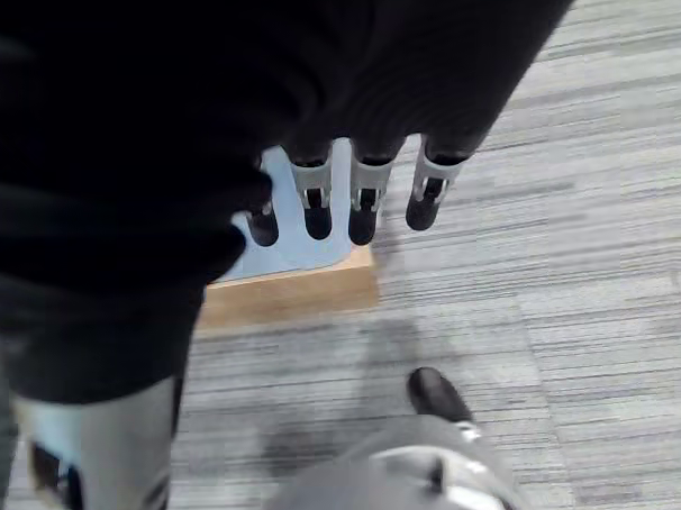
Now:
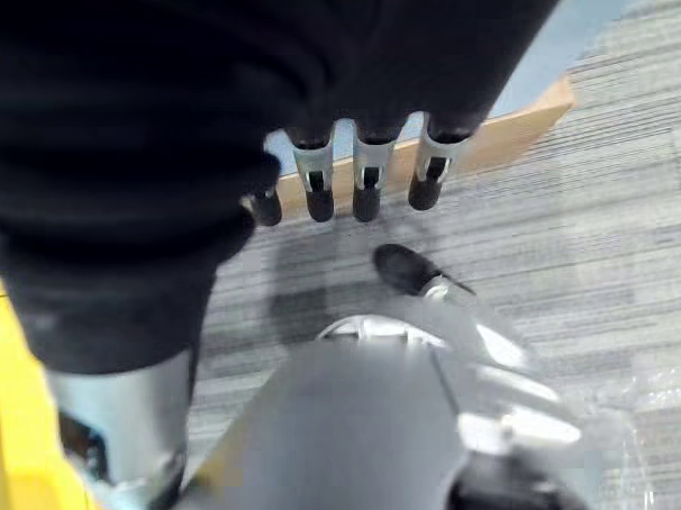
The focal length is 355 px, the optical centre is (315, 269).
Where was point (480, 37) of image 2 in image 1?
on the gripper
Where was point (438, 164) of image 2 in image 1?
on the gripper
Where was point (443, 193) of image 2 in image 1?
[315, 330]
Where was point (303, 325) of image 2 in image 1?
hidden
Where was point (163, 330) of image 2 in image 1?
on the gripper
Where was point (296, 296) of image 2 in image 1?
hidden
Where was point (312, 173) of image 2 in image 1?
on the gripper
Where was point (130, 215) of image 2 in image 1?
on the gripper
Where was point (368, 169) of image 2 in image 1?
on the gripper
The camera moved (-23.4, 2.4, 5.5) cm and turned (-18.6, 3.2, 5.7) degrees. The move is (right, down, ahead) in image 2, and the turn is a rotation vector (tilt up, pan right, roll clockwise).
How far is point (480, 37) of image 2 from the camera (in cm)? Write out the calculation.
In image 1: it moves with the camera, so can't triangulate
Depth by eye ≈ 6.6 cm
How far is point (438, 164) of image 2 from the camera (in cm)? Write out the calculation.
In image 1: it moves with the camera, so can't triangulate
Depth by eye ≈ 13.4 cm
